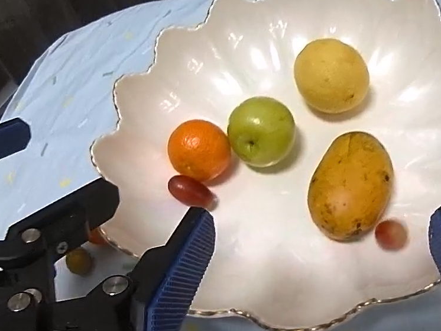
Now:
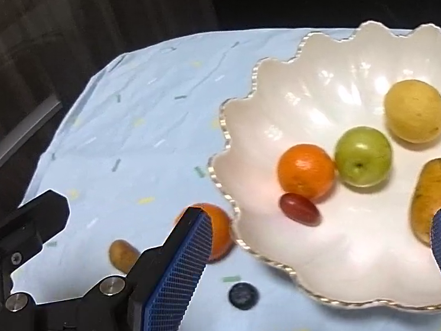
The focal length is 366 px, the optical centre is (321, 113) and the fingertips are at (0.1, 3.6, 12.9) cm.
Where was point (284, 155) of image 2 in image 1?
[173, 133]
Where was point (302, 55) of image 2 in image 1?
[211, 20]
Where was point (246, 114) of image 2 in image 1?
[141, 89]
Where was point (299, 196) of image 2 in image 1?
[189, 178]
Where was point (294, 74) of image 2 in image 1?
[203, 41]
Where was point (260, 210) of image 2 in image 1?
[147, 195]
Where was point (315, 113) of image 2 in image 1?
[223, 83]
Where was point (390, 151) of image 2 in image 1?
[290, 125]
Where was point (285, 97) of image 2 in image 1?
[187, 68]
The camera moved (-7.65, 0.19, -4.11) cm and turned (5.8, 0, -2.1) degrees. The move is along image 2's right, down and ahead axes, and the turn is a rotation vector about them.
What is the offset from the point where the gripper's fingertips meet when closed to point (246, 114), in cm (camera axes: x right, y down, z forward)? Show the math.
Match in image 1: (141, 89)
Lens distortion: too large to triangulate
Estimated depth ≈ 30.7 cm
Right of the camera = (x − centre x) × depth / focal length = (246 − 321) × 30.7 / 366 = -6.3 cm
Down from the camera = (y − centre y) × depth / focal length = (114 − 113) × 30.7 / 366 = 0.1 cm
Offset = (right, down, depth) − fingertips = (-6.3, 0.1, 30.7) − (0.1, 3.6, 12.9) = (-6.4, -3.5, 17.8) cm
Is that point where the fingertips would close? no
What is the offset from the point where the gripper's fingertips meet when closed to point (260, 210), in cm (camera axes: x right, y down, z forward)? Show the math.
Match in image 1: (147, 195)
Lens distortion: too large to triangulate
Estimated depth ≈ 26.2 cm
Right of the camera ≈ -4.5 cm
Down from the camera ≈ 7.2 cm
Offset = (right, down, depth) − fingertips = (-4.5, 7.2, 26.2) − (0.1, 3.6, 12.9) = (-4.6, 3.6, 13.3) cm
Is that point where the fingertips would close? no
